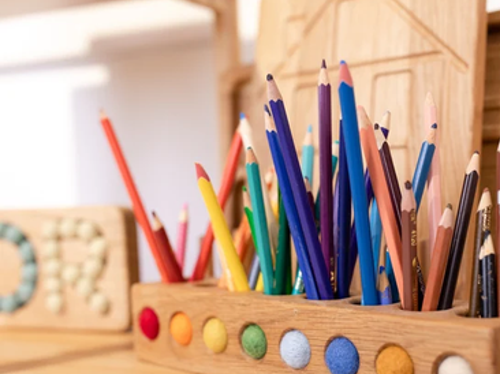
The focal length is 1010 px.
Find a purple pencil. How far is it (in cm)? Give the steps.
Location: (324, 167)
Edges: (321, 60), (332, 281)
Apparent size = sqrt((332 - 321)^2 + (281 - 60)^2) = 221 px
Physical size ≈ 14.3 cm
Distance = focal length * physical size / apparent size = 1010 * 14.3 / 221 = 65.4 cm
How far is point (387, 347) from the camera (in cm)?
60.2
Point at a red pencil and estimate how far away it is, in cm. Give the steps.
Location: (133, 195)
Edges: (101, 111), (167, 281)
Apparent size = sqrt((167 - 101)^2 + (281 - 111)^2) = 182 px
Physical size ≈ 13.6 cm
Distance = focal length * physical size / apparent size = 1010 * 13.6 / 182 = 75.5 cm
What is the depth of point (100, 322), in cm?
85.3
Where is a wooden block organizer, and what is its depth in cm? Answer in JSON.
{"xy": [370, 333], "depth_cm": 60.7}
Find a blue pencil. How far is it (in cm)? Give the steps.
Location: (355, 180)
Edges: (342, 60), (372, 303)
Apparent size = sqrt((372 - 342)^2 + (303 - 60)^2) = 245 px
Physical size ≈ 15.0 cm
Distance = focal length * physical size / apparent size = 1010 * 15.0 / 245 = 61.8 cm
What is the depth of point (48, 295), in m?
0.87
